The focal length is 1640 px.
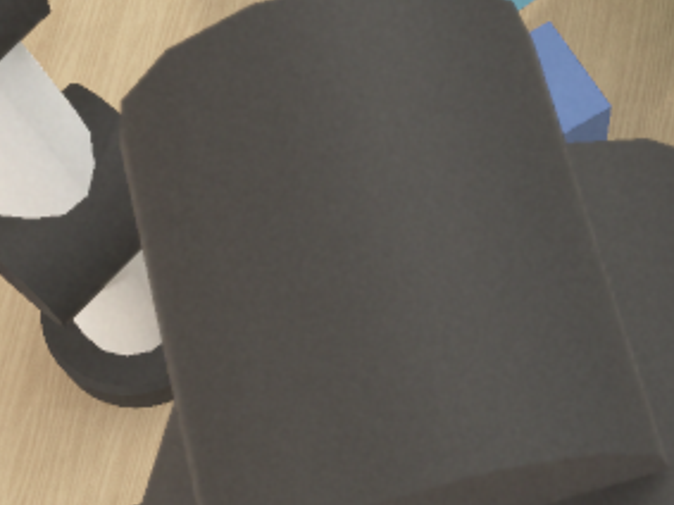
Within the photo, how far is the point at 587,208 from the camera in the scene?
37.4 centimetres

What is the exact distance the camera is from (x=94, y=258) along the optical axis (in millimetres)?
760

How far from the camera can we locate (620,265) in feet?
1.22

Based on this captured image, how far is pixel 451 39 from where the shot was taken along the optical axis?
352 millimetres

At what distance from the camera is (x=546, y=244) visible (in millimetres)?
340
